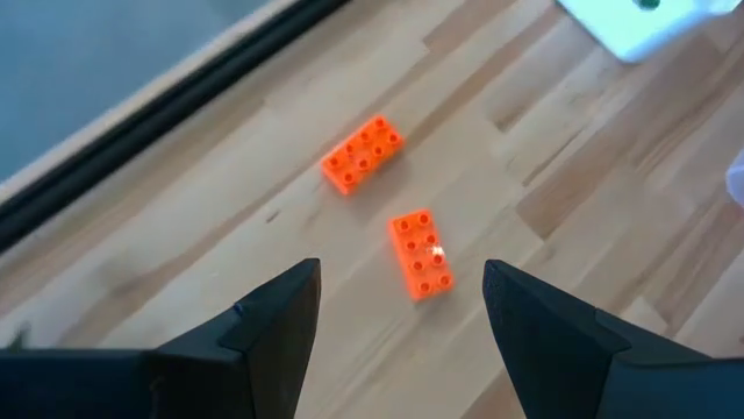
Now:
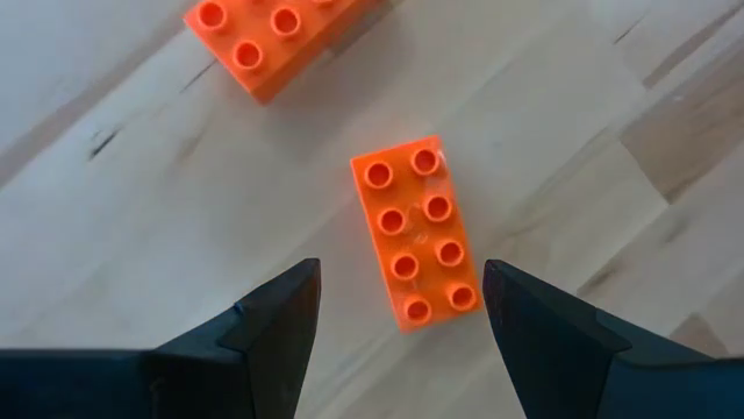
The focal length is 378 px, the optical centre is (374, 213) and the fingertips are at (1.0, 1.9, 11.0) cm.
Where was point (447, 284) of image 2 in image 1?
[437, 274]
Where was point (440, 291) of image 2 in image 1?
[434, 277]
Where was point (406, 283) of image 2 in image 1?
[419, 273]
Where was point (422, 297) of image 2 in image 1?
[426, 280]
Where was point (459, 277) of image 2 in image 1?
[442, 271]
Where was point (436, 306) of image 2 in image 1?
[433, 285]
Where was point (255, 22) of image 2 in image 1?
[351, 165]
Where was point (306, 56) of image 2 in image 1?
[368, 177]
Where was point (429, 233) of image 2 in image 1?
[427, 251]
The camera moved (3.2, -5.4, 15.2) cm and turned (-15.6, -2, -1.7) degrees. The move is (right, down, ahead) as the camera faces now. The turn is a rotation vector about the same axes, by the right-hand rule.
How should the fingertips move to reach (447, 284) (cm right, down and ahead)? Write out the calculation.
Same point in image 1: (437, 274)
Lens distortion: small
With the camera's turn undone = (437, 274) rotated by (15.6, 2, 1.7) degrees = (450, 172)
Shift in y = 172 − 284 = -112 px
Pixels from centre = 172 − 213 = -41 px
Depth = (focal length × move down − pixels from centre × move ahead) / shift = (378 × (-5.4) − (-41) × 15.2) / (-112) = (-2041.2 − (-623.2)) / (-112) = -1418 / (-112) = 12.7 cm
Right of the camera = (x − centre x) × depth / focal length = (447 − 374) × 12.7 / 378 = 2.5 cm
Down from the camera = (y − centre y) × depth / focal length = (284 − 213) × 12.7 / 378 = 2.4 cm
Offset = (right, down, depth) − fingertips = (2.5, 2.4, 12.7) − (1.0, 1.9, 11.0) = (1.5, 0.5, 1.7) cm
If I closed now, would that point be between the fingertips? maybe
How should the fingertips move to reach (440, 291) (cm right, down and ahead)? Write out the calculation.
Same point in image 1: (434, 277)
Lens distortion: small
With the camera's turn undone = (434, 277) rotated by (15.6, 2, 1.7) degrees = (447, 175)
Shift in y = 175 − 291 = -116 px
Pixels from centre = 175 − 213 = -38 px
Depth = (focal length × move down − pixels from centre × move ahead) / shift = (378 × (-5.4) − (-38) × 15.2) / (-116) = (-2041.2 − (-577.6)) / (-116) = -1463.6 / (-116) = 12.6 cm
Right of the camera = (x − centre x) × depth / focal length = (440 − 374) × 12.6 / 378 = 2.2 cm
Down from the camera = (y − centre y) × depth / focal length = (291 − 213) × 12.6 / 378 = 2.6 cm
Offset = (right, down, depth) − fingertips = (2.2, 2.6, 12.6) − (1.0, 1.9, 11.0) = (1.2, 0.7, 1.6) cm
If I closed now, would that point be between the fingertips? maybe
